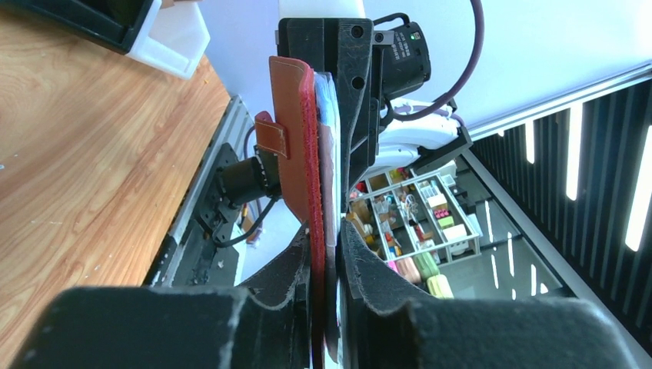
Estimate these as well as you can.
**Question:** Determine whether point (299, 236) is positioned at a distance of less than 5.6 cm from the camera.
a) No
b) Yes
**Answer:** a)

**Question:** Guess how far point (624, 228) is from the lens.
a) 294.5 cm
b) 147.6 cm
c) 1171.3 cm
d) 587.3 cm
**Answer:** a)

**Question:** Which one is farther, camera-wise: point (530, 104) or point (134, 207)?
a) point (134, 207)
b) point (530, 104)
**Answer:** b)

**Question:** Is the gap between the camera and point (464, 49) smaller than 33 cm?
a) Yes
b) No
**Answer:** b)

